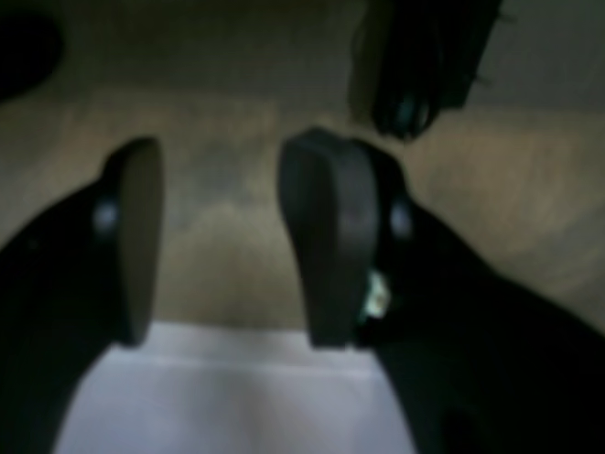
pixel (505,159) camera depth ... 87 centimeters.
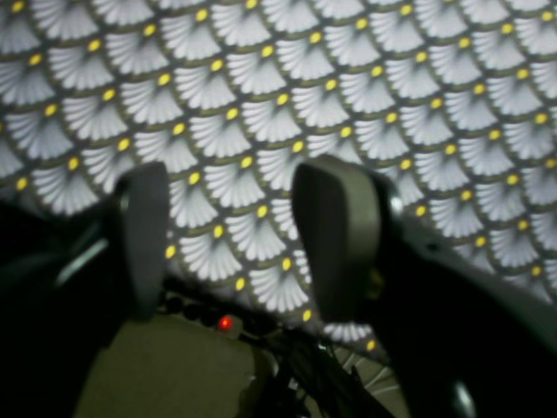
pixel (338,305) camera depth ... 9 centimeters.
